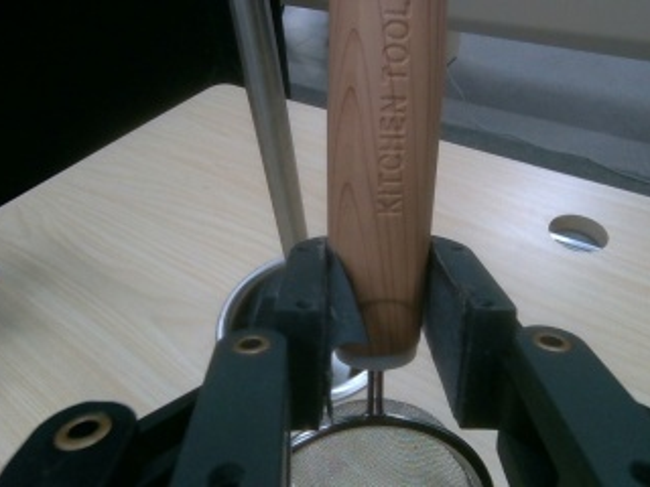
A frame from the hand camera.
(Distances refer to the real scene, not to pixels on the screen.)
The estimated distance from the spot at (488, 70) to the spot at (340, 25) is 235.2 centimeters.
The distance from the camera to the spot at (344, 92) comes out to 8.8 centimeters.
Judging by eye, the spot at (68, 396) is 32.9 centimeters from the camera.
